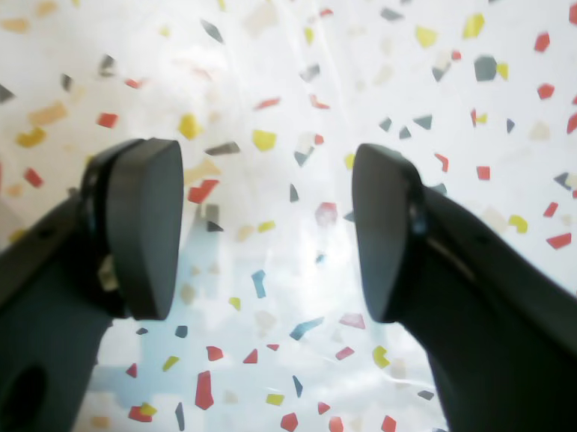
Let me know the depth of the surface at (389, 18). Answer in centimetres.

21 cm.

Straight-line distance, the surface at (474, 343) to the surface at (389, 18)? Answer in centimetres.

18 cm.

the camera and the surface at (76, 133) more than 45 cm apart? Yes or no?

No.

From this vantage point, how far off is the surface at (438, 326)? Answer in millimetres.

82 mm.

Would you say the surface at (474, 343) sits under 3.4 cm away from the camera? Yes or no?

No.

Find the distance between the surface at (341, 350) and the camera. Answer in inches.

9 in.

